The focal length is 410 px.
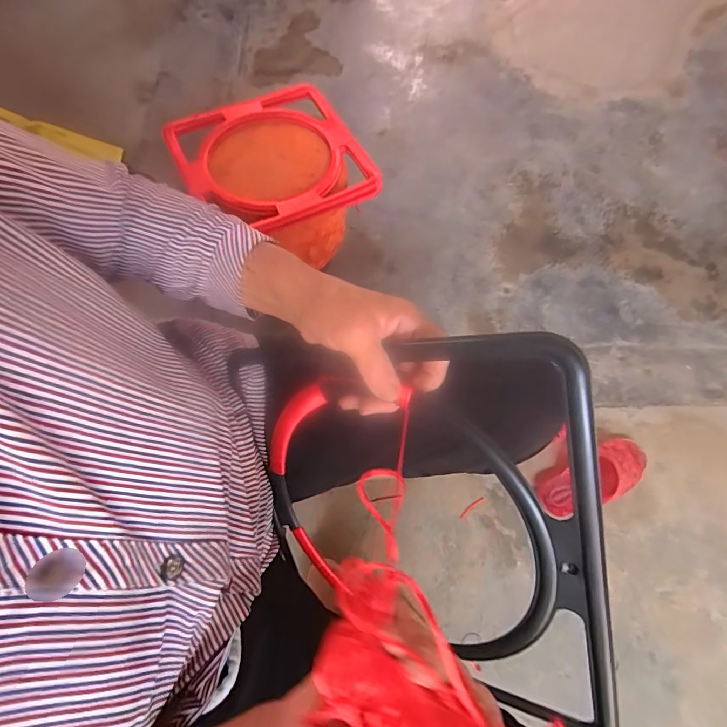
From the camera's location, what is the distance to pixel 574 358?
233mm

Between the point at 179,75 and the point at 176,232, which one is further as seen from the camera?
the point at 179,75

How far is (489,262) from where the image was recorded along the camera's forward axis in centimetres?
103.9

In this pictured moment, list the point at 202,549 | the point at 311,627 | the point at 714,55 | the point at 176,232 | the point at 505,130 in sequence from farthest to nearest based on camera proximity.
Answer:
the point at 714,55 → the point at 505,130 → the point at 311,627 → the point at 176,232 → the point at 202,549

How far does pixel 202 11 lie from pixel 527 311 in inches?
57.98

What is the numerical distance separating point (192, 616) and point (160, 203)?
339 mm

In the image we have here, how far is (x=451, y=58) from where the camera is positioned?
131.2cm

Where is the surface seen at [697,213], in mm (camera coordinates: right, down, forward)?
(907, -411, 1077)

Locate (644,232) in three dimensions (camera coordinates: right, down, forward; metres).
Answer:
(0.742, -0.348, 1.048)

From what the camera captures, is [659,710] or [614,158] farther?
[614,158]

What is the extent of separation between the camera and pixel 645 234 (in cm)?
104.7

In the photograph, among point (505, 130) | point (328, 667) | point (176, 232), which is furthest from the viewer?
point (505, 130)

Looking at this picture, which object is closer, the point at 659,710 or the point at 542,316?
the point at 659,710

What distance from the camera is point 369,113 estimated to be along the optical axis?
3.956 feet

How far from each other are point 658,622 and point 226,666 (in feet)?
2.40

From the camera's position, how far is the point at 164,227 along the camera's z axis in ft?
1.08

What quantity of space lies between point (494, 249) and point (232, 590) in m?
0.97

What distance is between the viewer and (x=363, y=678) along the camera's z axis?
22.2 cm

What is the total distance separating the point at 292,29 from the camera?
1375 millimetres

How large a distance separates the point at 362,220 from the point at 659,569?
3.186 feet

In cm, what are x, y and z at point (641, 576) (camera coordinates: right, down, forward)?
(49.2, 37.3, 73.1)

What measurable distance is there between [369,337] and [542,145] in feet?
3.98

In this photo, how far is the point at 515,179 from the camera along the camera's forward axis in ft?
3.64
